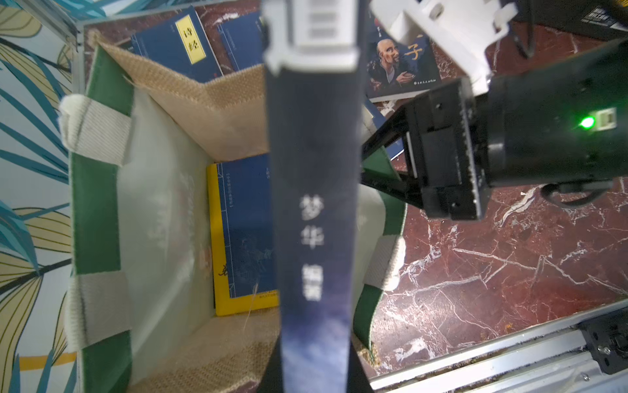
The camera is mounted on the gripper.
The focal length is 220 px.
Guess how far the spot at (393, 78) is from the lens. Answer in a sentence. The spot at (393, 78) has a depth from the camera of 423 millimeters.
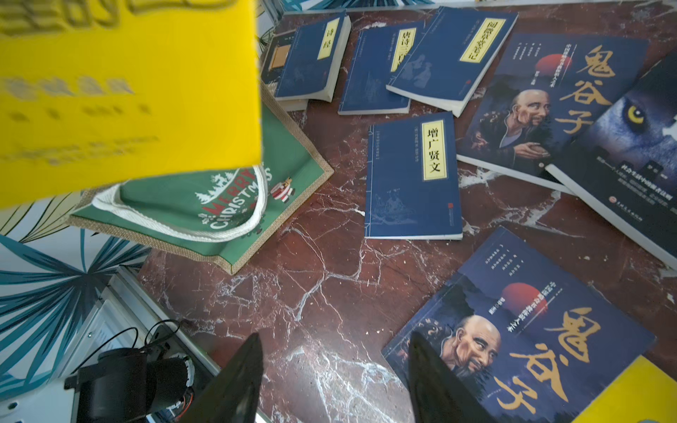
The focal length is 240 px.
Guess how far the spot at (356, 122) is from the lens. Answer in a sentence. The spot at (356, 122) has a depth from the camera of 435 millimeters.
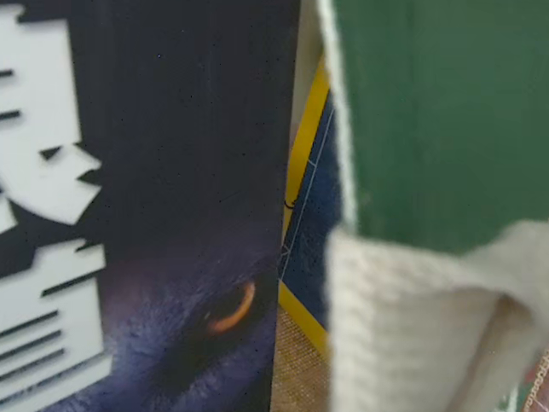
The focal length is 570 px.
Guess how far the spot at (156, 117) is from the lens. Answer in a sentence. The spot at (156, 117) has a depth from the camera of 128 millimeters.
